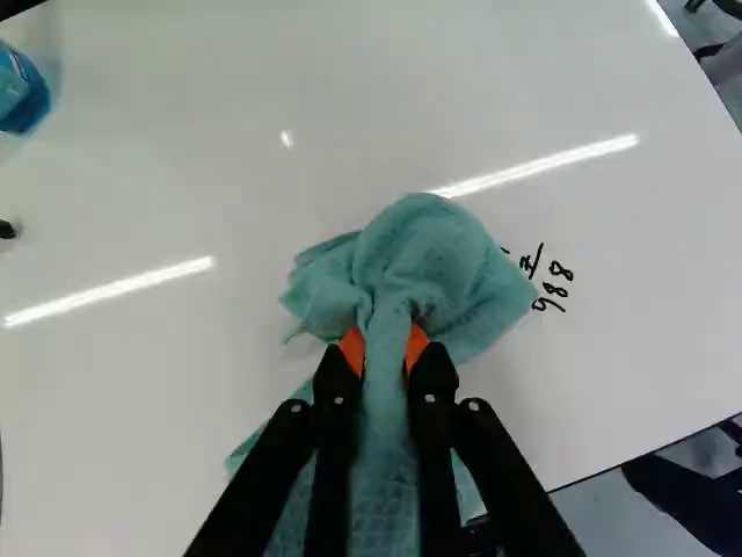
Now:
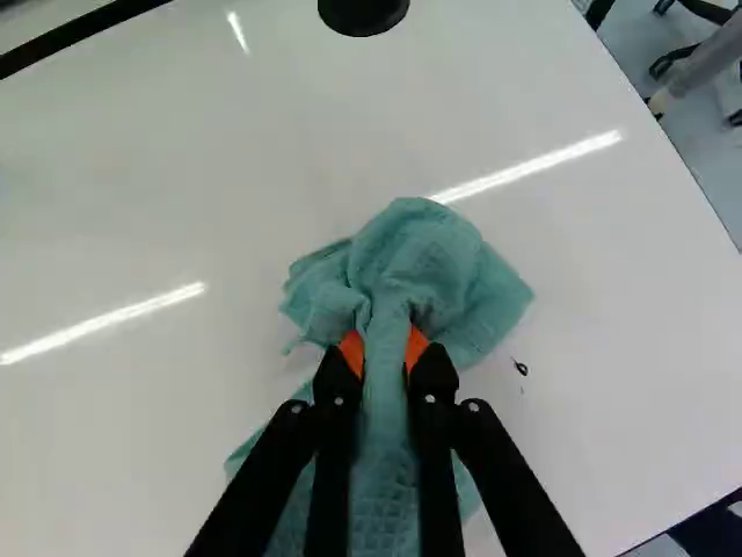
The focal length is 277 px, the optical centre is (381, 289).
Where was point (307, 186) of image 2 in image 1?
[373, 100]
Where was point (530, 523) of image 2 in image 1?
on the gripper
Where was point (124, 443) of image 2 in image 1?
[190, 325]
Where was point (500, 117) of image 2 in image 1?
[560, 49]
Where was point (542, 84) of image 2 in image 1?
[600, 24]
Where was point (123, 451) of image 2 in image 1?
[188, 333]
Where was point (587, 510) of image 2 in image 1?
[631, 409]
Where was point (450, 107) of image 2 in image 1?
[513, 36]
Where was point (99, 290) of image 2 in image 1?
[168, 185]
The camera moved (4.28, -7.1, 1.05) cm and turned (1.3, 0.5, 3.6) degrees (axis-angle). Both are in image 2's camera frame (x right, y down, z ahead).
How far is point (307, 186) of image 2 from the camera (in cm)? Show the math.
Same point in image 1: (373, 100)
Lens distortion: small
Without the rotation = (373, 100) rotated by (-1.3, -0.5, -3.6) degrees = (359, 110)
Parallax in y = 110 − 186 = -76 px
Pixels from centre = 110 − 289 = -179 px
Depth = (focal length × move down − pixels from centre × move ahead) / parallax = (277 × (-7.1) − (-179) × 1.05) / (-76) = (-1966.7 − (-187.95)) / (-76) = -1778.75 / (-76) = 23.4 cm
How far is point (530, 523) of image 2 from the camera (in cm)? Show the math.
Same point in image 1: it moves with the camera, so can't triangulate
Depth ≈ 8.1 cm
